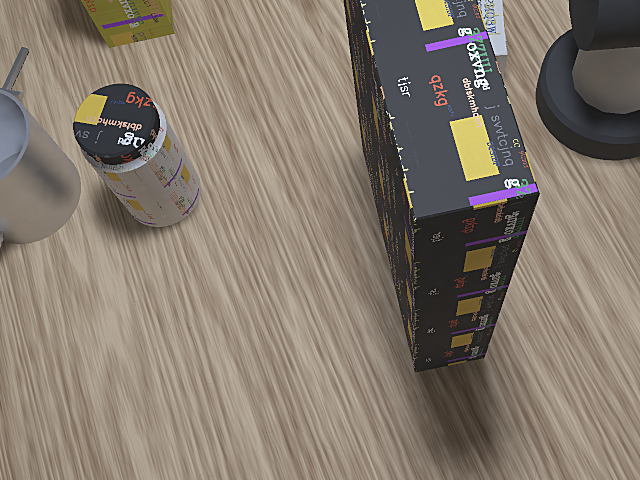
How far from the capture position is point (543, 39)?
693mm

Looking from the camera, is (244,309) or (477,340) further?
(244,309)

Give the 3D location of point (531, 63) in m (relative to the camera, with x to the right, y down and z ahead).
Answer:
(0.181, -0.151, 0.685)

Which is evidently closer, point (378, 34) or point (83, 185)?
point (378, 34)

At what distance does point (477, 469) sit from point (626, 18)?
1.044 feet

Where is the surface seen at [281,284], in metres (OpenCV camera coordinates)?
(-0.031, 0.035, 0.636)

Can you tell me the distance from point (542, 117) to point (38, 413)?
0.46 meters

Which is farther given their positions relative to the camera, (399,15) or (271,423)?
(271,423)

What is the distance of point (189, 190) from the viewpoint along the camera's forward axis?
2.107ft

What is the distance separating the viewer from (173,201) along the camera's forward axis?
2.068 ft

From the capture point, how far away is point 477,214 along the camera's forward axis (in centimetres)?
33.7

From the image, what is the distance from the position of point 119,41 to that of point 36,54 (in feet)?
0.27

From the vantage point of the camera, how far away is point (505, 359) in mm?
595

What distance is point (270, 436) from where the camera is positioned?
1.945ft

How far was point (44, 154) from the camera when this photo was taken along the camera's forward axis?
0.62m

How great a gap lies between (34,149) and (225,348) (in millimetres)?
209

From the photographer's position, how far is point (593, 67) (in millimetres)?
589
